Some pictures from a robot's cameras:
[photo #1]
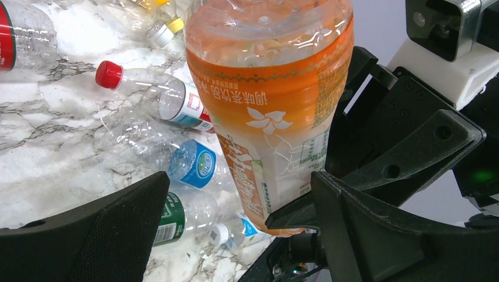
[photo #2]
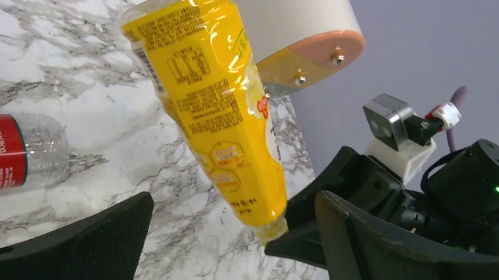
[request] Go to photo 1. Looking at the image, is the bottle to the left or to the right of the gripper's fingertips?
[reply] left
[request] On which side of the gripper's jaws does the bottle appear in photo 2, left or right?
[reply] left
